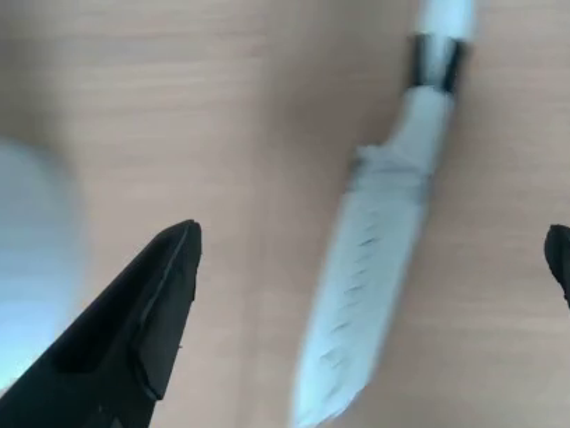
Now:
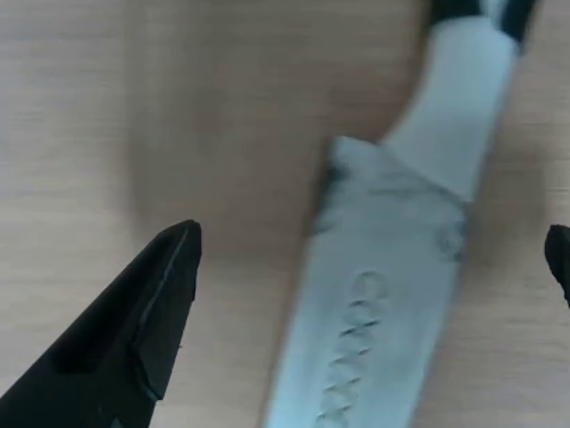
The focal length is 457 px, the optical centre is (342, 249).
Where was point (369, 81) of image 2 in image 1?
[382, 128]
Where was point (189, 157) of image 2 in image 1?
[293, 163]
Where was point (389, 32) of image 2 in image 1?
[392, 106]
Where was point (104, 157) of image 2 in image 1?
[254, 164]
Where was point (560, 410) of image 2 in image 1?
[482, 299]
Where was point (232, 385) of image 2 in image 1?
[304, 278]
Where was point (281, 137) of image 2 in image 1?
[338, 154]
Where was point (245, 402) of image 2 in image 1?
[310, 288]
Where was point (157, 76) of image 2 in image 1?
[282, 127]
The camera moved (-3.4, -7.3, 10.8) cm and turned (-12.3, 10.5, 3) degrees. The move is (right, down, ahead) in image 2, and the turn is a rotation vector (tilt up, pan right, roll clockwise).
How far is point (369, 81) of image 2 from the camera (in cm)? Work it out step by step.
Same point in image 1: (382, 128)
Lens distortion: small
With the camera's turn undone = (382, 128) rotated by (12.3, -10.5, -3) degrees = (288, 14)
Shift in x = 288 - 369 = -81 px
Pixels from centre = 288 - 342 = -54 px
Depth = (focal length * move right - pixels from centre * move ahead) / shift = (457 * (-3.4) - (-54) * 10.8) / (-81) = (-1553.8 - (-583.2)) / (-81) = -970.6 / (-81) = 12.0 cm
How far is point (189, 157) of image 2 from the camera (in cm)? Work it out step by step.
Same point in image 1: (293, 163)
Lens distortion: small
With the camera's turn undone = (293, 163) rotated by (12.3, -10.5, -3) degrees = (191, 55)
Shift in y = 55 - 157 = -102 px
Pixels from centre = 55 - 249 = -194 px
Depth = (focal length * move down - pixels from centre * move ahead) / shift = (457 * (-7.3) - (-194) * 10.8) / (-102) = (-3336.1 - (-2095.2)) / (-102) = -1240.9 / (-102) = 12.2 cm
